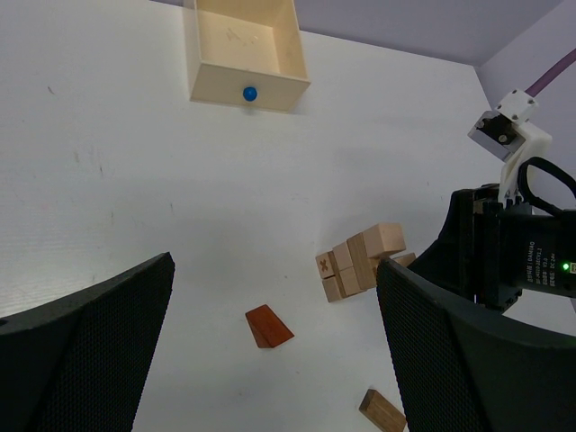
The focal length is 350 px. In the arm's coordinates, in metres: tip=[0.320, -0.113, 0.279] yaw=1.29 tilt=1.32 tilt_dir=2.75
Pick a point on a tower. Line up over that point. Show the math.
Tower: at (360, 261)
Spot straight below the gripper: (178, 325)
Error right in the image ≈ 0.175 m
Error up in the image ≈ 0.071 m
Image right, in the arm's axes = (cos(yaw), sin(yaw)) = (cos(1.29), sin(1.29)) = (0.277, 0.961)
Image up, in the arm's axes = (-sin(yaw), cos(yaw)) = (-0.961, 0.277)
Move = error right × image right + error up × image up = 0.175 × (0.277, 0.961) + 0.071 × (-0.961, 0.277) = (-0.020, 0.188) m
New position = tip + move = (0.320, -0.113) + (-0.020, 0.188) = (0.300, 0.075) m
Length of the move = √((-0.020)² + 0.188²) = 0.189 m
Lined up before the move (within 0.02 m)? 0.189 ≥ 0.02, so no
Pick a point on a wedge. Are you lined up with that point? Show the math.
Wedge: at (268, 327)
Spot straight below the gripper: (178, 325)
Error right in the image ≈ 0.095 m
Error up in the image ≈ 0.002 m
Image right, in the arm's axes = (cos(yaw), sin(yaw)) = (cos(1.29), sin(1.29)) = (0.277, 0.961)
Image up, in the arm's axes = (-sin(yaw), cos(yaw)) = (-0.961, 0.277)
Move = error right × image right + error up × image up = 0.095 × (0.277, 0.961) + 0.002 × (-0.961, 0.277) = (0.024, 0.092) m
New position = tip + move = (0.320, -0.113) + (0.024, 0.092) = (0.344, -0.021) m
Length of the move = √(0.024² + 0.092²) = 0.095 m
Lined up (within 0.02 m)? 0.095 ≥ 0.02, so no
